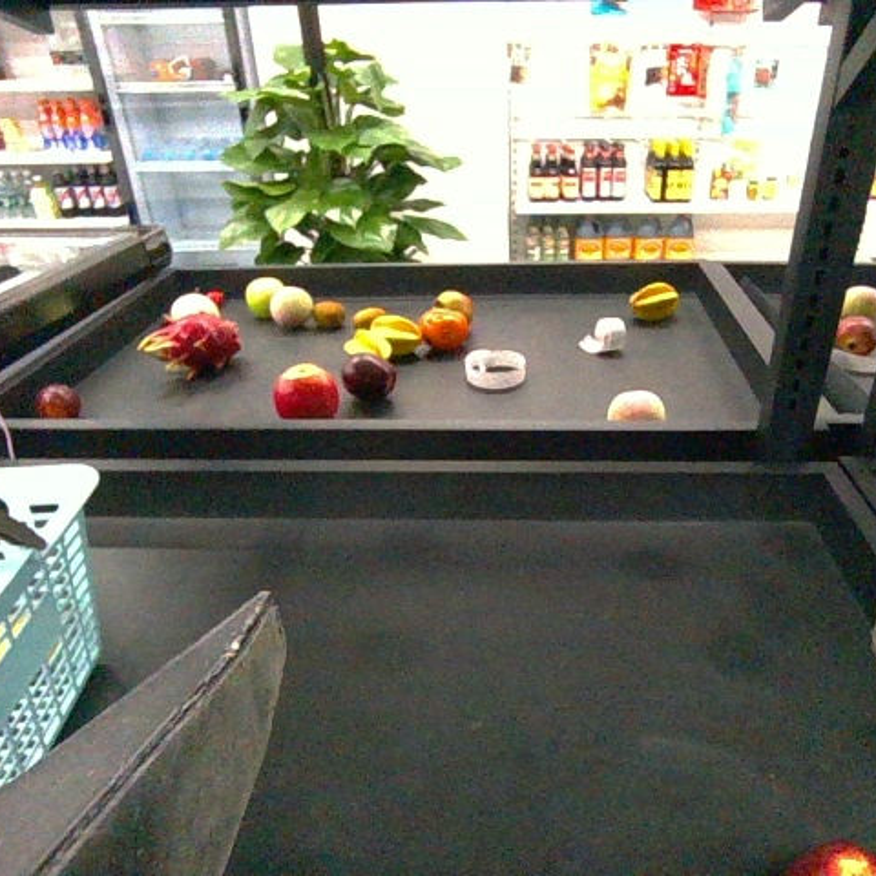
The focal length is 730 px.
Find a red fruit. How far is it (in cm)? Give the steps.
Position in the image: (199, 342)
Edges: (154, 355), (237, 336)
Apparent size = sqrt((237 - 154)^2 + (355 - 336)^2) = 85 px
True size: about 14.5 cm
Distance = focal length * true size / apparent size = 730 * 14.5 / 85 = 124.5 cm
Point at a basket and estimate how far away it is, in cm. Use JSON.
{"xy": [17, 652], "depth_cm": 52.1}
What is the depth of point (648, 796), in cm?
55.6
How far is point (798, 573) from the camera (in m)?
0.770
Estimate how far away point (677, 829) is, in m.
0.532
